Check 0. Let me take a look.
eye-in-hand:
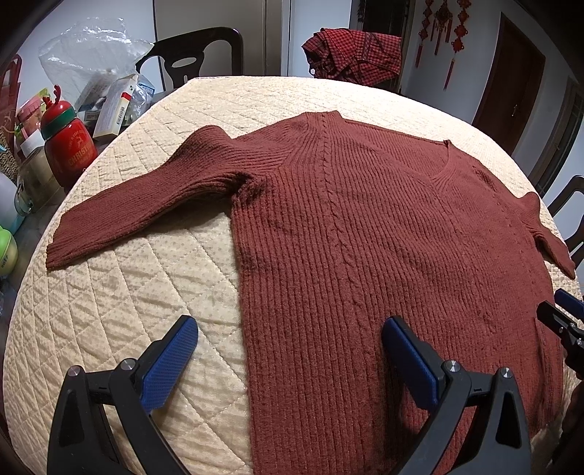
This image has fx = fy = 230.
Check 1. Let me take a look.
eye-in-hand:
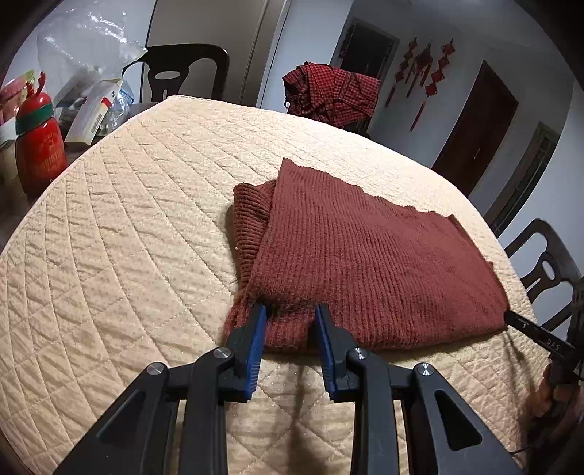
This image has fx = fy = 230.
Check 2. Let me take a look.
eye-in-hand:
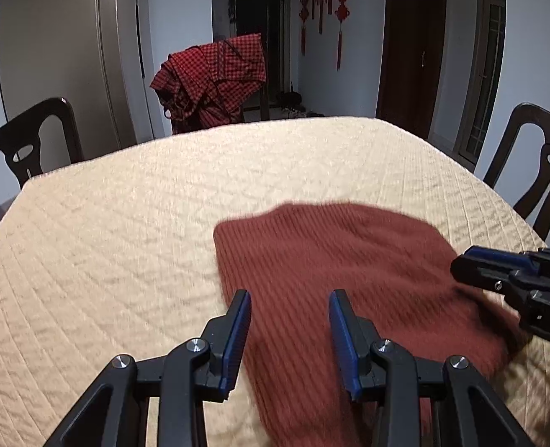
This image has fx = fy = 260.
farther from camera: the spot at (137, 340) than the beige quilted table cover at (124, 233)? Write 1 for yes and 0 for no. 0
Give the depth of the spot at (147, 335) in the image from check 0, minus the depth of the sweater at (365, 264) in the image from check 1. -2.3 in.
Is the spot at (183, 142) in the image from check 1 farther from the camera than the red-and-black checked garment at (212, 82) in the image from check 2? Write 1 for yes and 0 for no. 0
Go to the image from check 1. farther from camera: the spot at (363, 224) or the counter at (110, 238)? The spot at (363, 224).
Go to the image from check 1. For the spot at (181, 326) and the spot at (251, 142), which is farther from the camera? The spot at (251, 142).
